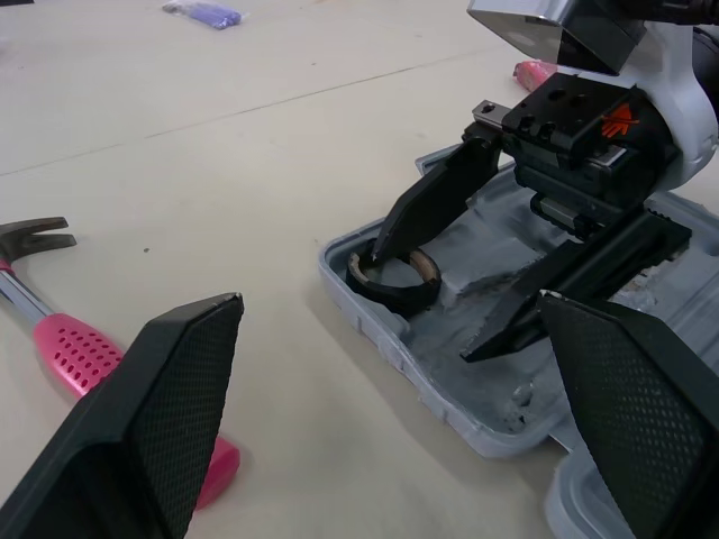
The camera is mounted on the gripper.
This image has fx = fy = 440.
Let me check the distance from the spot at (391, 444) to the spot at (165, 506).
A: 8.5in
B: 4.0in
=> B
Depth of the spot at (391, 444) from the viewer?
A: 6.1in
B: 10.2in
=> A
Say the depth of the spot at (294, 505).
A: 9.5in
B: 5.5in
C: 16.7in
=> B
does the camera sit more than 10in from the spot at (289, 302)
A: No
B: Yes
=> A
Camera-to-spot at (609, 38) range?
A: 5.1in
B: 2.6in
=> A
